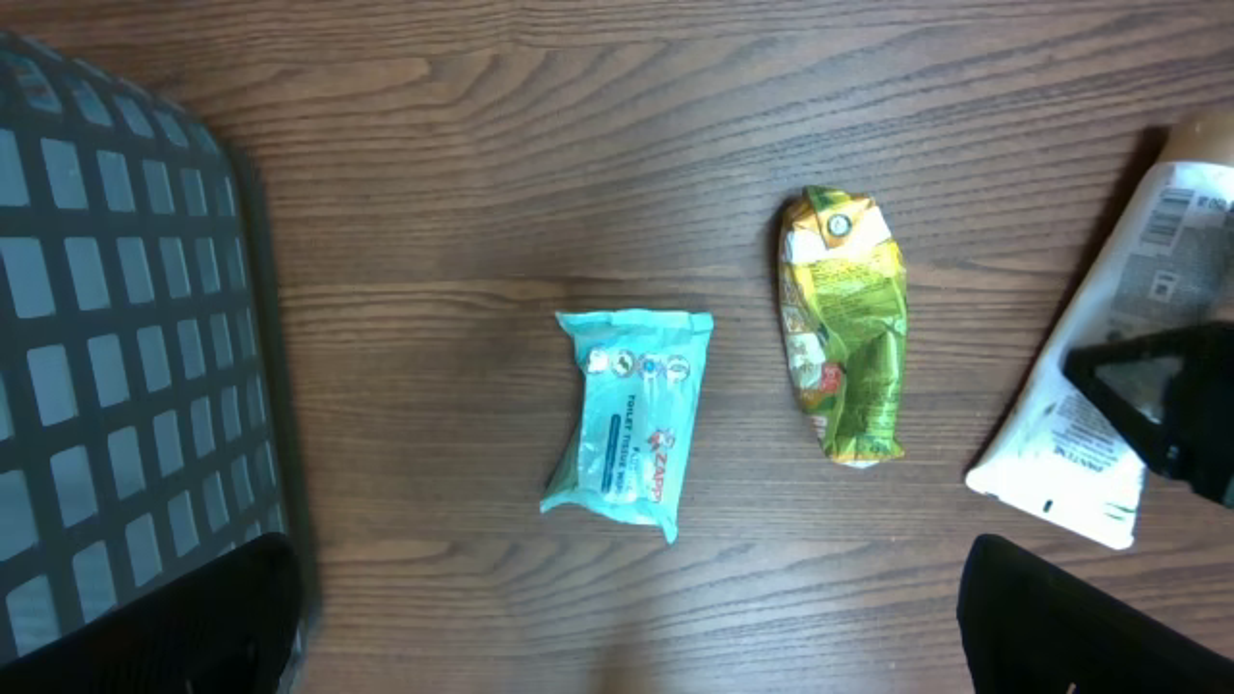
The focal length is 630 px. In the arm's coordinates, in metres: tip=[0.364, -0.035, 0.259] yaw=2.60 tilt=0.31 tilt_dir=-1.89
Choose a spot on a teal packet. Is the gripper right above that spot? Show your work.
Teal packet: at (641, 347)
Spot straight below the gripper: (649, 341)
Gap right in the image ≈ -0.005 m
Gap up in the image ≈ -0.004 m
Image right, in the arm's axes = (cos(yaw), sin(yaw)) = (cos(2.60), sin(2.60)) = (-0.857, 0.516)
Image up, in the arm's axes = (-sin(yaw), cos(yaw)) = (-0.516, -0.857)
Move = gap right * image right + gap up * image up = -0.005 * (-0.857, 0.516) + (-0.004) * (-0.516, -0.857) = (0.006, 0.001) m
Goal = tip + move = (0.364, -0.035) + (0.006, 0.001) = (0.370, -0.034) m
Length of the move = sqrt(0.006^2 + 0.001^2) = 0.006 m
Lined up (within 0.02 m)? 0.006 < 0.02, so yes
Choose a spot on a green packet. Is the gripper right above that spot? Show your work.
Green packet: at (841, 261)
Spot straight below the gripper: (649, 341)
Gap right in the image ≈ 0.088 m
Gap up in the image ≈ 0.045 m
Image right, in the arm's axes = (cos(yaw), sin(yaw)) = (cos(2.60), sin(2.60)) = (-0.857, 0.516)
Image up, in the arm's axes = (-sin(yaw), cos(yaw)) = (-0.516, -0.857)
Move = gap right * image right + gap up * image up = 0.088 * (-0.857, 0.516) + 0.045 * (-0.516, -0.857) = (-0.099, 0.007) m
Goal = tip + move = (0.364, -0.035) + (-0.099, 0.007) = (0.265, -0.028) m
Length of the move = sqrt((-0.099)^2 + 0.007^2) = 0.099 m
Lined up (within 0.02 m)? 0.099 >= 0.02, so no
